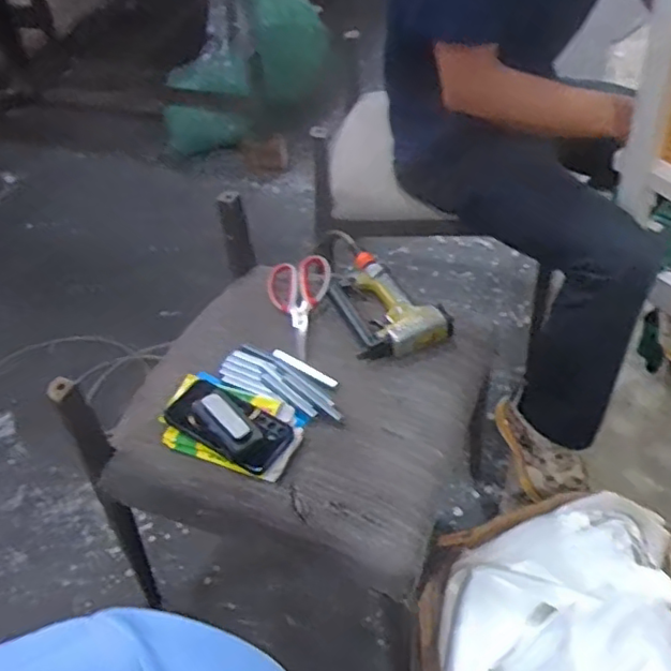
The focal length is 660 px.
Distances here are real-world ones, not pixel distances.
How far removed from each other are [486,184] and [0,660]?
3.448ft

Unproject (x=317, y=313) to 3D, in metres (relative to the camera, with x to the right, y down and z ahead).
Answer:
(-0.027, -0.034, 1.001)

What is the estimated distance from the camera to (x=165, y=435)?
0.852 metres

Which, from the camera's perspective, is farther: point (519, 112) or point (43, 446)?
point (43, 446)

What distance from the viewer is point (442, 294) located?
5.497 ft

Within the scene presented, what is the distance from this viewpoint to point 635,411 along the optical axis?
1.398 metres

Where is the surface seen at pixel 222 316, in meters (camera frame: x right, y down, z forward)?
(-0.179, -0.030, 1.041)

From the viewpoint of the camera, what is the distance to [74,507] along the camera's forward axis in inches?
52.21

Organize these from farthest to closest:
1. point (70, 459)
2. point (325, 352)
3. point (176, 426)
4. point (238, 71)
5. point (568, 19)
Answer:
point (238, 71)
point (70, 459)
point (568, 19)
point (325, 352)
point (176, 426)

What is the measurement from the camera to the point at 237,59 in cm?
189.9

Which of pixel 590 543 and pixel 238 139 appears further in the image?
pixel 238 139

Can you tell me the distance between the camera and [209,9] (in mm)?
1721

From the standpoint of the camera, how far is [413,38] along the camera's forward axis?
107.7 cm

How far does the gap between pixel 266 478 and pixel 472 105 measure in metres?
0.626

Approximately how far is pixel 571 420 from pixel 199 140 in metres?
1.494

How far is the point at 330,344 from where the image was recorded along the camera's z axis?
0.961 metres

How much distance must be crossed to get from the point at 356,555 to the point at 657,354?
0.938m

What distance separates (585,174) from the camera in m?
1.077

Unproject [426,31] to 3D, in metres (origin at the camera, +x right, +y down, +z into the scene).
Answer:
(0.147, -0.494, 1.065)

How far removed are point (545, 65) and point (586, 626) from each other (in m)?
0.894

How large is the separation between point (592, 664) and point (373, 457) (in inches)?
14.81

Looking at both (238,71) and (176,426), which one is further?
(238,71)

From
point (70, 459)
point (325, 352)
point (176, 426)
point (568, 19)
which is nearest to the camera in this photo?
point (176, 426)
